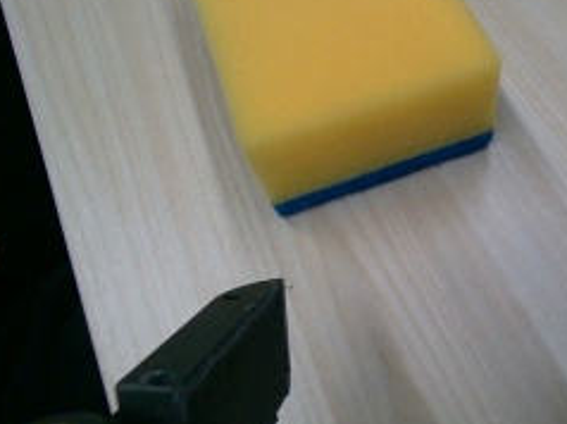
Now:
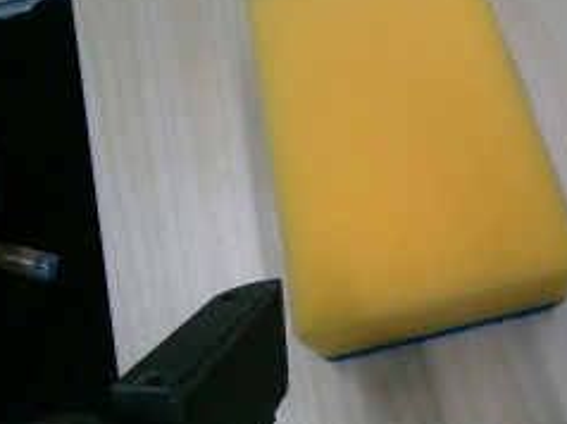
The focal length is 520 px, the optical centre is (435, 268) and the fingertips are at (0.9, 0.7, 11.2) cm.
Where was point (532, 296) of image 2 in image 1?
[462, 119]
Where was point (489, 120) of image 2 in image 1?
out of view
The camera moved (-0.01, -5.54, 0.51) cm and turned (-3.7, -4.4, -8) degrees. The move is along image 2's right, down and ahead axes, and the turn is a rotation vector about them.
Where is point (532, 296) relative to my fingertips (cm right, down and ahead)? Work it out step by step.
Same point in image 1: (462, 119)
Lens distortion: small
Corrected for the turn = (462, 119) rotated by (3.7, 4.4, 8) degrees = (527, 89)
Shift in y = 89 - 296 = -207 px
Pixels from centre = 89 - 268 = -179 px
Depth = (focal length * move down - pixels from centre * move ahead) / shift = (520 * (-5.54) - (-179) * 0.51) / (-207) = (-2880.8 - (-91.29)) / (-207) = -2789.51 / (-207) = 13.5 cm
Right of the camera = (x - centre x) * depth / focal length = (532 - 435) * 13.5 / 520 = 2.5 cm
Down from the camera = (y - centre y) * depth / focal length = (296 - 268) * 13.5 / 520 = 0.7 cm
Offset = (right, down, depth) - fingertips = (2.5, 0.7, 13.5) - (0.9, 0.7, 11.2) = (1.6, 0.0, 2.3) cm
Between the fingers? no
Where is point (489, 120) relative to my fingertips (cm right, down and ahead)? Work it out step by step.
Same point in image 1: out of view, so can't triangulate
Estimated depth ≈ 13.3 cm
Right of the camera = (x - centre x) * depth / focal length = (489 - 435) * 13.3 / 520 = 1.4 cm
Down from the camera = (y - centre y) * depth / focal length = (120 - 268) * 13.3 / 520 = -3.8 cm
Offset = (right, down, depth) - fingertips = (1.4, -3.8, 13.3) - (0.9, 0.7, 11.2) = (0.5, -4.5, 2.1) cm
Between the fingers? no
